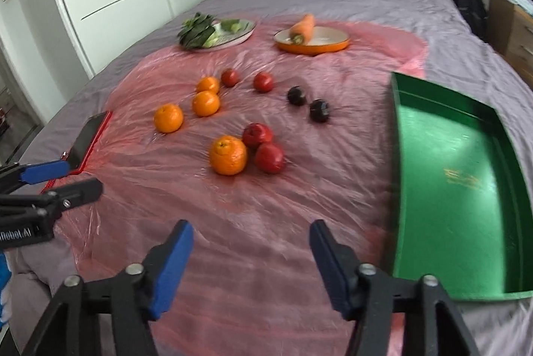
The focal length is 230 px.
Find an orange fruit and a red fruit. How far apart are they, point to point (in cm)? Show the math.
Orange fruit: at (227, 151), depth ≈ 24.6 cm
Red fruit: at (269, 159), depth ≈ 23.8 cm
Difference in the image plane ≈ 4.5 cm
Depth difference = 24.6 − 23.8 = 0.8 cm
Distance = √(difference in the image plane² + depth difference²) = √(4.5² + 0.8²) = 4.6 cm
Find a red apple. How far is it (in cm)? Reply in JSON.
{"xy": [262, 81], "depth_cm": 33.5}
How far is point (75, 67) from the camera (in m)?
0.846
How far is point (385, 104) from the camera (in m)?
0.281
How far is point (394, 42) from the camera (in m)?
0.372
